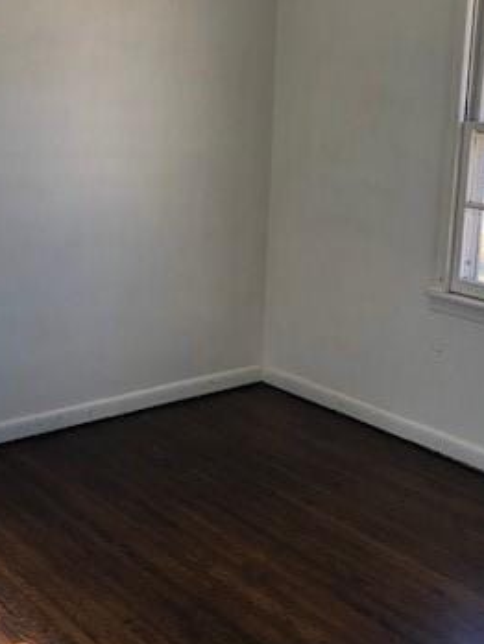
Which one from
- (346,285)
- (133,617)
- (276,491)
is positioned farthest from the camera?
(346,285)

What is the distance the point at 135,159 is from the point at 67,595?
2.09m

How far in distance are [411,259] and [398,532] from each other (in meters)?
1.30

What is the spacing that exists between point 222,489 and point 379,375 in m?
1.09

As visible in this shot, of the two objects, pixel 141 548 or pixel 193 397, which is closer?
pixel 141 548

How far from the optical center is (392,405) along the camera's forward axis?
456cm

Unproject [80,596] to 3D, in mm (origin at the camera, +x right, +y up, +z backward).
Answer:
(-513, -870, -3062)

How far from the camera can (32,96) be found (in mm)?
3975

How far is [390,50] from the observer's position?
427 cm

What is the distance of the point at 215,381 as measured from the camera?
499 centimetres

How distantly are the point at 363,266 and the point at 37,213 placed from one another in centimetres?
155

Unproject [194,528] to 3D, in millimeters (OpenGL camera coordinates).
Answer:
(-175, -759, -3569)

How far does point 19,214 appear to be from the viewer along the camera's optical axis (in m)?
4.06

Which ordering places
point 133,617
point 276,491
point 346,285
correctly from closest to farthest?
point 133,617, point 276,491, point 346,285

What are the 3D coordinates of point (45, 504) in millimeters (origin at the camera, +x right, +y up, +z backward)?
(-756, -701, -3687)

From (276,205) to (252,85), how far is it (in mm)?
629

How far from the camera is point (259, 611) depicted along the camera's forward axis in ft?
10.0

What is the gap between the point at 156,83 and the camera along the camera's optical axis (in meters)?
4.38

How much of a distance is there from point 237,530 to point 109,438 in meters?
1.00

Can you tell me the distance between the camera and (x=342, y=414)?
4769 mm

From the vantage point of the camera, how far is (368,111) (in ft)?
14.5

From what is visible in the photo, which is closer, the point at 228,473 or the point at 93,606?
the point at 93,606

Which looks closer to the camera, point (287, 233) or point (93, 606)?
point (93, 606)
